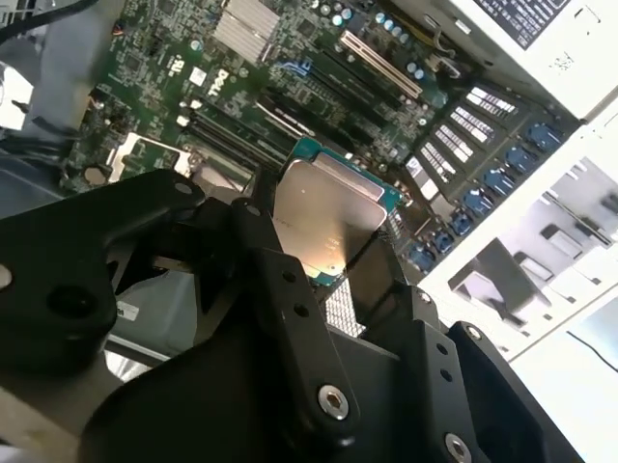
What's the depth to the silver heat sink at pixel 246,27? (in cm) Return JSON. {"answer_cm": 32.2}
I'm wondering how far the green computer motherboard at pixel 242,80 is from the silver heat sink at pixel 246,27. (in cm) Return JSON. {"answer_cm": 4.5}
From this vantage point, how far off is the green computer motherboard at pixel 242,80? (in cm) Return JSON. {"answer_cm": 34.9}
